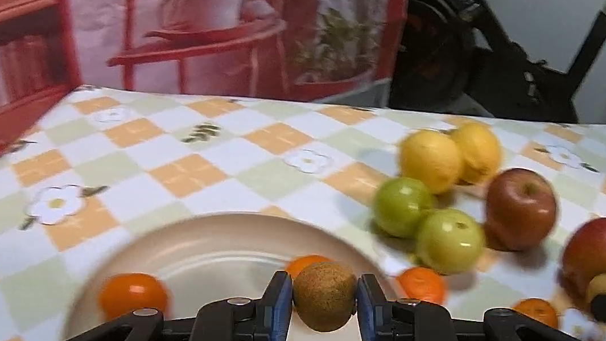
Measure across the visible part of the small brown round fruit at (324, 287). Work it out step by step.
Real size ≈ 2.6 cm
Opposite edges: (324, 262), (324, 331)
Size in pixels = 331 - 262 = 69 px
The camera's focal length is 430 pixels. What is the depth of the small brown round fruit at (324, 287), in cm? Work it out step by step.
Distance = focal length * real size / size in pixels = 430 * 2.6 / 69 = 16.2 cm
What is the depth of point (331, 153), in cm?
43.1
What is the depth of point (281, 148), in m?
0.43
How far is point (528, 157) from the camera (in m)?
0.47
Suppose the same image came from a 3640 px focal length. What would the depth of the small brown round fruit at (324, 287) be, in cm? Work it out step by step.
Distance = focal length * real size / size in pixels = 3640 * 2.6 / 69 = 137.2 cm
